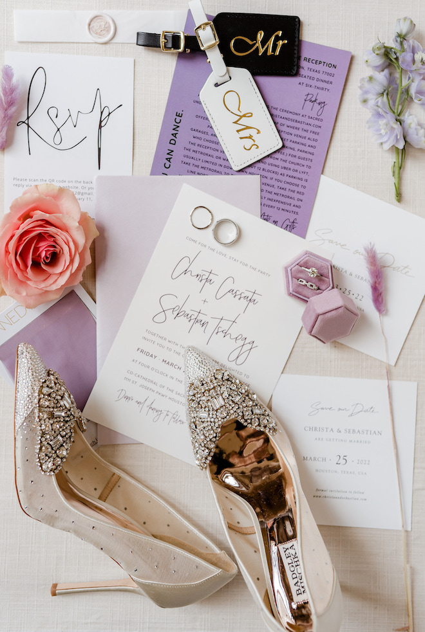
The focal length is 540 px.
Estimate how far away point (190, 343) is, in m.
0.396
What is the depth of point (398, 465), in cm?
39.6
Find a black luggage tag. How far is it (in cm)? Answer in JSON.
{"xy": [259, 42], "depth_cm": 38.3}
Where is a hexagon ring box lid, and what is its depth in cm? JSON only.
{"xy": [330, 316], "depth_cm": 36.9}
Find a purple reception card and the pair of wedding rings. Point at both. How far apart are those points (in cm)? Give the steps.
Purple reception card: pixel (290, 117), depth ≈ 39.0 cm
Pair of wedding rings: pixel (219, 228), depth ≈ 39.3 cm
Difference across the image ≈ 9.5 cm
Depth difference = 39.3 − 39.0 = 0.3 cm
Straight-line distance = √(difference across the image² + depth difference²) = √(9.5² + 0.3²) = 9.5 cm
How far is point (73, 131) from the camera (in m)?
0.389
